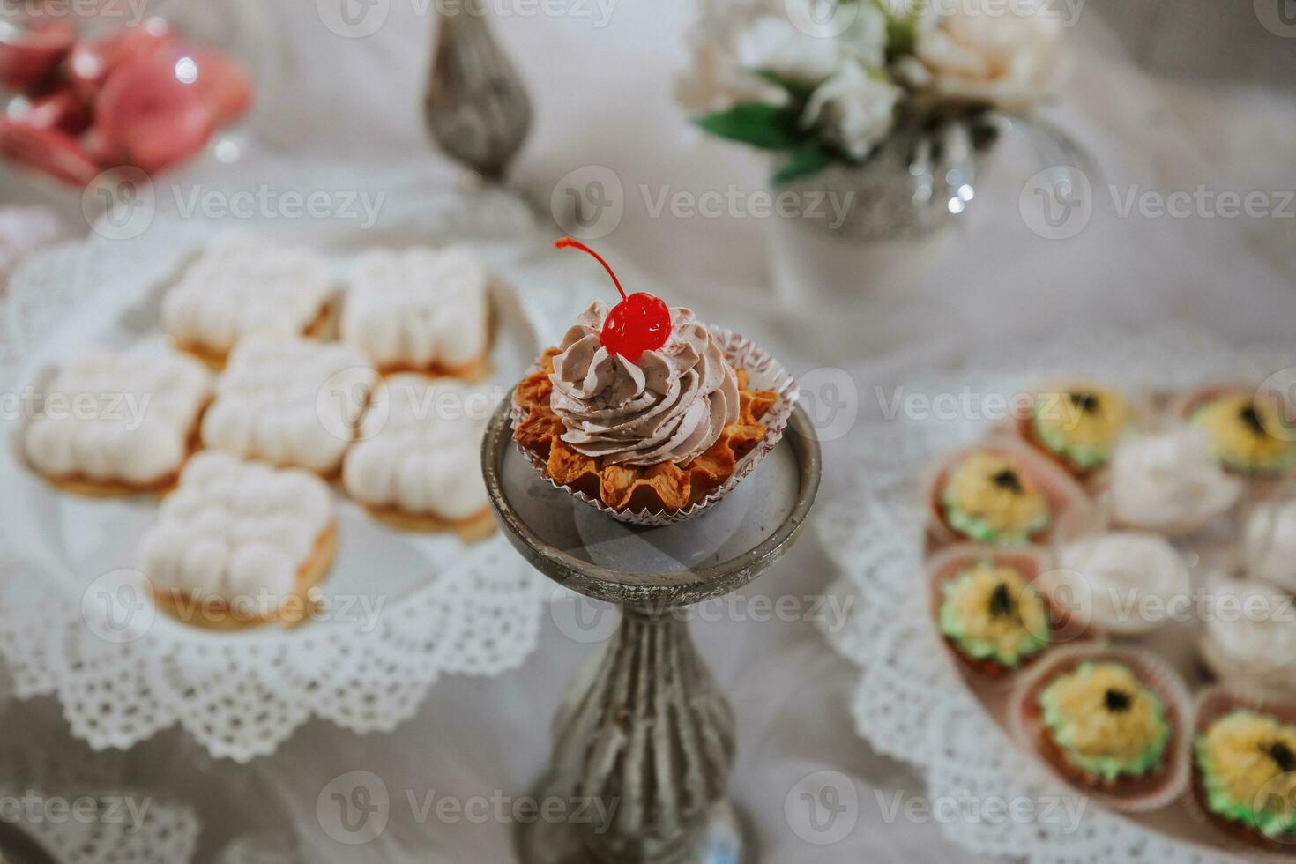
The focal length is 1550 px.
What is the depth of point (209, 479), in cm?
51.7
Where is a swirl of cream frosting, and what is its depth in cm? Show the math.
Pixel: (643, 392)
Edge pixels: (554, 390), (738, 397)
Span in the image = sqrt((738 - 554)^2 + (397 - 390)^2) = 184 px
Physical span: about 4.1 cm
Depth = focal length * physical span / span in the image = 1550 * 4.1 / 184 = 34.5 cm
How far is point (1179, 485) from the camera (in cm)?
51.1
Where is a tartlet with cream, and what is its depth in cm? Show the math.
Pixel: (640, 410)
Edge pixels: (513, 394), (765, 425)
Span in the image = sqrt((765 - 513)^2 + (425 - 394)^2) = 254 px
Physical span: about 5.7 cm
Depth = focal length * physical span / span in the image = 1550 * 5.7 / 254 = 34.8 cm
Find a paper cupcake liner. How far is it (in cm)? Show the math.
Pixel: (743, 466)
Edge pixels: (572, 495), (794, 381)
Span in the image = sqrt((794 - 572)^2 + (495 - 381)^2) = 250 px
Physical span: about 5.9 cm
Depth = focal length * physical span / span in the image = 1550 * 5.9 / 250 = 36.6 cm
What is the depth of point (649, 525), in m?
0.355
